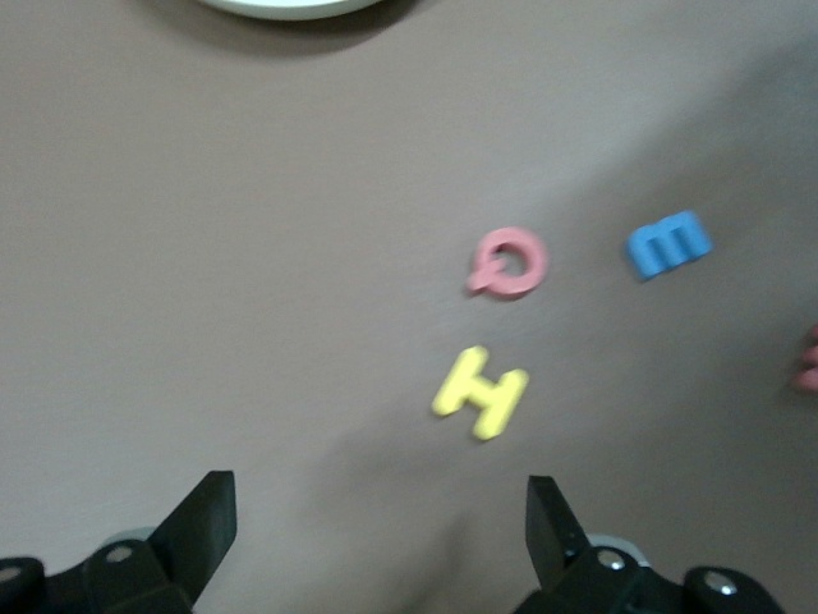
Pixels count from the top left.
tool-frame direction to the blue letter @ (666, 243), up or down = Up.
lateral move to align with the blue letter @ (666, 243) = Right 13 cm.
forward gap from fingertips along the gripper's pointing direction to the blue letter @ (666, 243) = 8 cm.
